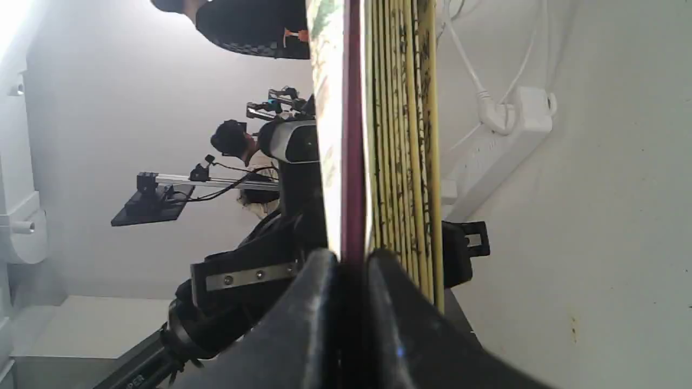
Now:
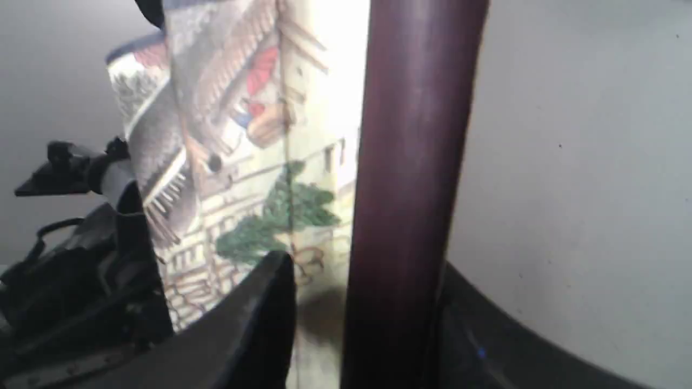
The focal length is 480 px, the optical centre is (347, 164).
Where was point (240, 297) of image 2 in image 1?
on the gripper
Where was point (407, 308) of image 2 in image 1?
moved
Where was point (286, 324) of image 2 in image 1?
on the gripper
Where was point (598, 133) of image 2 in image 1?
out of view
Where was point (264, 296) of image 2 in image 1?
on the gripper
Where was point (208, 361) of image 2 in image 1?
on the gripper
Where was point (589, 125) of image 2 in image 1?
out of view
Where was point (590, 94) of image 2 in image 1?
out of view
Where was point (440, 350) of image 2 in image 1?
on the gripper
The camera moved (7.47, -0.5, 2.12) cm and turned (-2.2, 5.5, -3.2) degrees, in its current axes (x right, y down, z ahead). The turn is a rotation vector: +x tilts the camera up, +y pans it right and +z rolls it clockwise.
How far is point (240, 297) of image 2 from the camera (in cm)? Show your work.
Same point in image 1: it moves with the camera, so can't triangulate
Estimated depth ≈ 8.8 cm
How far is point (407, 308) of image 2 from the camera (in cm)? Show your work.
Same point in image 1: it moved, so can't triangulate
Estimated depth ≈ 8.9 cm
